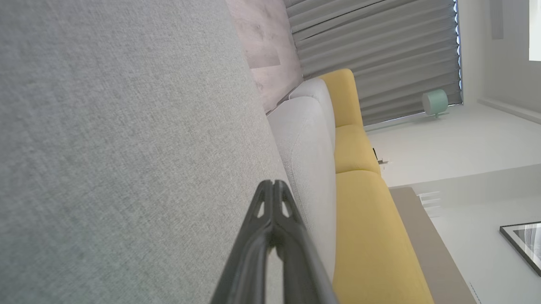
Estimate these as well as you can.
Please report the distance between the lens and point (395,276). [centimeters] 82
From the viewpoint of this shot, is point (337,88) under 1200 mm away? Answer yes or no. No.
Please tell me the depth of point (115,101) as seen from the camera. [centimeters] 13
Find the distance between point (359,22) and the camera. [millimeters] 3145
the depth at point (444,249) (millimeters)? 1207
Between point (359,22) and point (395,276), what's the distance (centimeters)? 326
